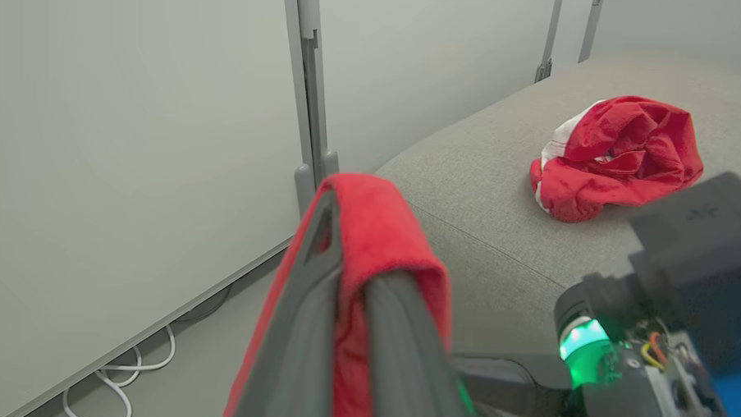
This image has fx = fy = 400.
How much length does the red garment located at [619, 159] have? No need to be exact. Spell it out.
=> eight inches
